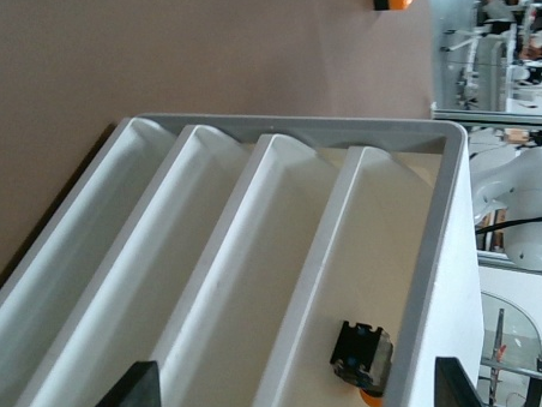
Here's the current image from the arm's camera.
Query: In this wrist camera shot, should the button at (361, 357) be moved to the right or to the left to line up with the gripper?
a) right
b) left
Result: b)
Query: So in this frame, is the gripper off to the left or the right of the uppermost drawer at (337, 297)?
a) left
b) right
Result: a)
Query: Can you tell me whether moving the gripper 11 in forward would bring its fingertips beyond the uppermost drawer at (337, 297)?
a) Yes
b) No
Result: a)
Query: Is a 9.9 in forward movement of the gripper going to overshoot the button at (361, 357) with the fingertips?
a) Yes
b) No
Result: a)
